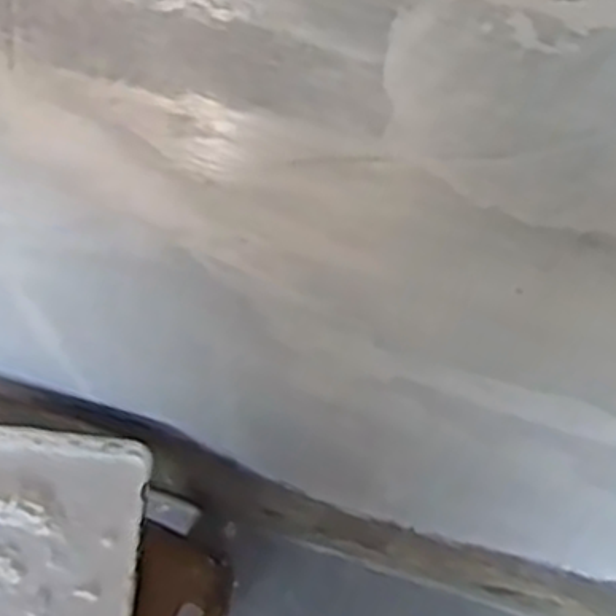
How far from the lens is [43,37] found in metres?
0.437

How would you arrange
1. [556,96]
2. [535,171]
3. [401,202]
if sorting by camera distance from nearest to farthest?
1. [556,96]
2. [535,171]
3. [401,202]

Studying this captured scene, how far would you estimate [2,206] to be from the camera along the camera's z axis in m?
0.615

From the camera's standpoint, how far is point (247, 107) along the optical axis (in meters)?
0.446

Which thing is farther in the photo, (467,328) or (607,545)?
(607,545)

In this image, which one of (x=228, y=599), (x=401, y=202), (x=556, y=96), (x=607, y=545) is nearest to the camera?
(x=556, y=96)

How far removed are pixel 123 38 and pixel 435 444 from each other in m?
0.478

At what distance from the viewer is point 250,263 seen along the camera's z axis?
0.593 metres

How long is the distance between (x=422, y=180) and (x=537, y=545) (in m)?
0.699

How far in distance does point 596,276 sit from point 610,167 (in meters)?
0.085

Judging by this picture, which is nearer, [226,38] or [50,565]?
[226,38]

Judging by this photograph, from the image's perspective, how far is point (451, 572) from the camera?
1.317 m

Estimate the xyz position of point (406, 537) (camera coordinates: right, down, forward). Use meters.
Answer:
(0.111, 0.258, 1.244)

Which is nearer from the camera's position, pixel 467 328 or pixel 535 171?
pixel 535 171

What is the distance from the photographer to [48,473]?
1029 millimetres

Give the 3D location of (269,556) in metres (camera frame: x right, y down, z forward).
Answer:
(-0.051, 0.333, 1.479)

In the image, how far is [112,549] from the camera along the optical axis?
3.345ft

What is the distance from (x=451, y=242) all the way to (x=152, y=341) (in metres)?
0.360

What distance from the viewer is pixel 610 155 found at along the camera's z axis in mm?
394

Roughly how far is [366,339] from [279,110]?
0.228 m

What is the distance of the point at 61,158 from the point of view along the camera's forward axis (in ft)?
1.731

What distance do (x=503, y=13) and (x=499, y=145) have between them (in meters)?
0.070

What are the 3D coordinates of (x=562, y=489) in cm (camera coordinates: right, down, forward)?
(19.5, 13.9, 85.2)
